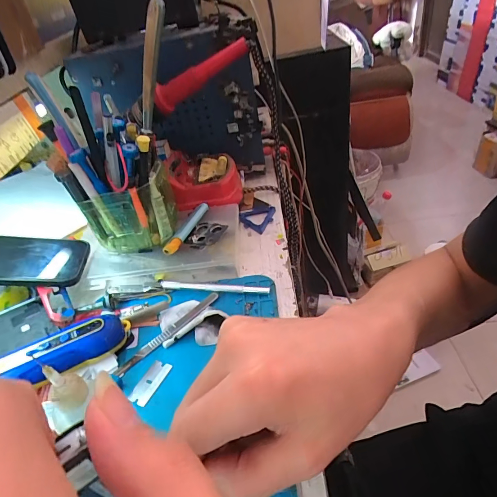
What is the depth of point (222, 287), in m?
0.36
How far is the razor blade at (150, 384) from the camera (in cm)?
29.4
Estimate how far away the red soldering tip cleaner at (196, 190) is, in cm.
46.8
